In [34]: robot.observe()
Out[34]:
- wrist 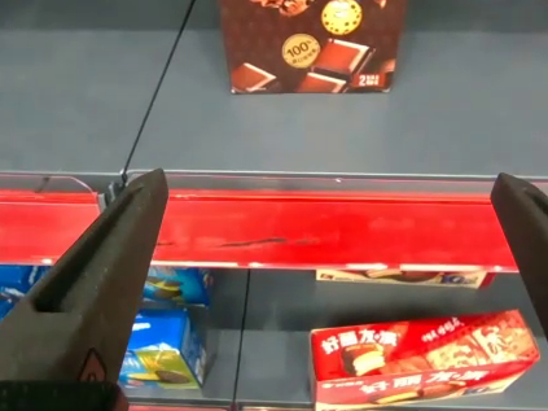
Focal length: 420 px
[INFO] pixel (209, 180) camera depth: 268 mm
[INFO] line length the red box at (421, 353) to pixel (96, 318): 449 mm
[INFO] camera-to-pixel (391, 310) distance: 577 mm
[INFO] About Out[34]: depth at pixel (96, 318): 82 mm
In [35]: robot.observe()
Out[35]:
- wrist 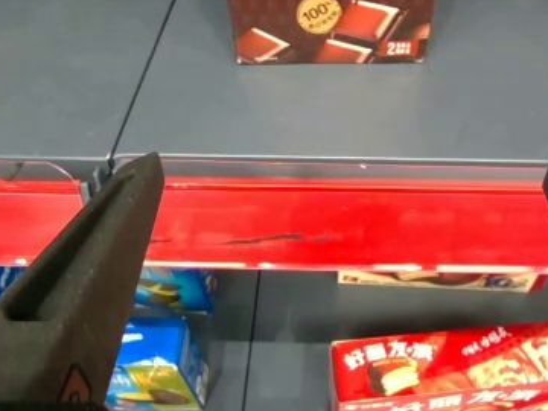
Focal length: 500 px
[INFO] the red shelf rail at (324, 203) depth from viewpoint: 208 mm
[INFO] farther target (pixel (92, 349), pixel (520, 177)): Pixel (520, 177)
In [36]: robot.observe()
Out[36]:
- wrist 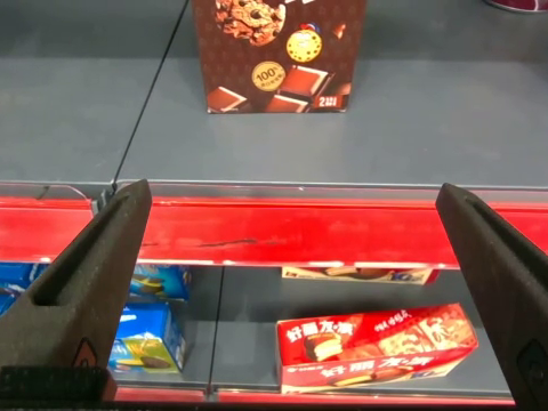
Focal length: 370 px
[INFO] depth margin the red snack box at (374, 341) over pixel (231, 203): 259 mm
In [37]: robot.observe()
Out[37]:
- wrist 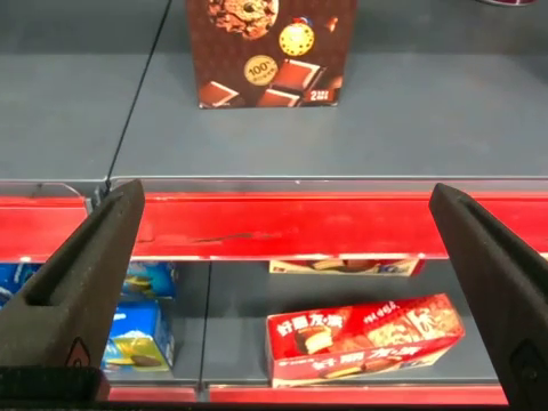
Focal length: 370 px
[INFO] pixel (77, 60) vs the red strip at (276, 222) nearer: The red strip at (276, 222)
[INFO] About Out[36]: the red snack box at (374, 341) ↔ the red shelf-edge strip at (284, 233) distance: 320 mm
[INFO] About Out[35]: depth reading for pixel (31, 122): 234 mm
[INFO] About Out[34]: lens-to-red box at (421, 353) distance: 459 mm
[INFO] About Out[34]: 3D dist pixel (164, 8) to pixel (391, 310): 459 mm
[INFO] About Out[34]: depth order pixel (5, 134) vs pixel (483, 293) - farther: Pixel (483, 293)
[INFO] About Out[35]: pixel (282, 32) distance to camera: 229 mm
